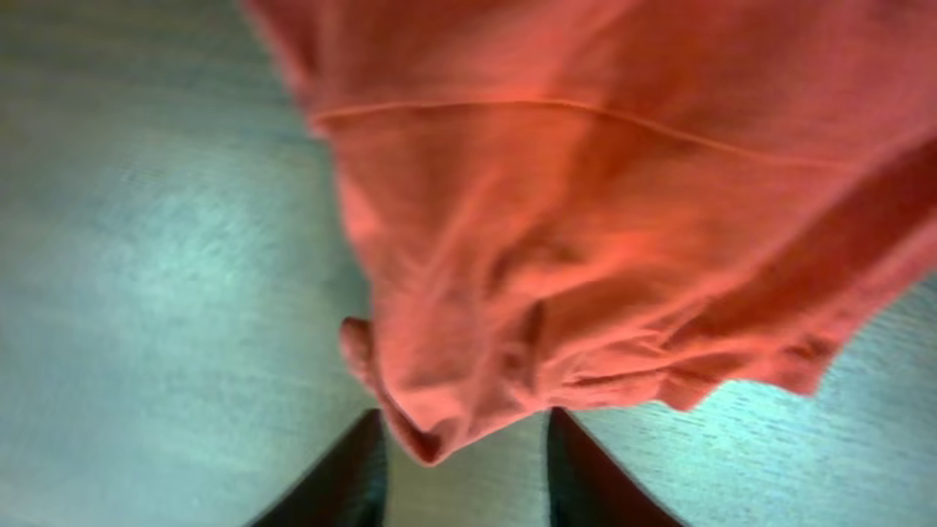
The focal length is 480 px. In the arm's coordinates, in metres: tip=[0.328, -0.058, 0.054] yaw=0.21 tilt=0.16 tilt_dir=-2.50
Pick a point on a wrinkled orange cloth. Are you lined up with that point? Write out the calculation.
Wrinkled orange cloth: at (639, 167)
Where the gripper would land: (492, 298)
Error right in the picture ≈ 0.033 m
Error up in the picture ≈ 0.042 m
Picture right, in the arm's axes = (cos(yaw), sin(yaw)) = (cos(0.21), sin(0.21)) = (0.978, 0.208)
Picture up, in the arm's axes = (-sin(yaw), cos(yaw)) = (-0.208, 0.978)
Move = error right * picture right + error up * picture up = 0.033 * (0.978, 0.208) + 0.042 * (-0.208, 0.978) = (0.024, 0.048) m
Target = tip + move = (0.328, -0.058) + (0.024, 0.048) = (0.352, -0.010) m
Distance to move = sqrt(0.024^2 + 0.048^2) = 0.054 m
Lined up (within 0.02 m)? 0.054 >= 0.02, so no
